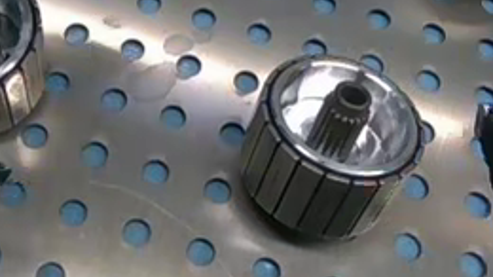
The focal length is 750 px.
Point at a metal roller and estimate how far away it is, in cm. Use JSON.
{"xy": [334, 131], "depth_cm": 16.7}
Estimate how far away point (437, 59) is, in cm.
21.9
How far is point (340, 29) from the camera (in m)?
0.220
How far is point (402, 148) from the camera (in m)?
0.169
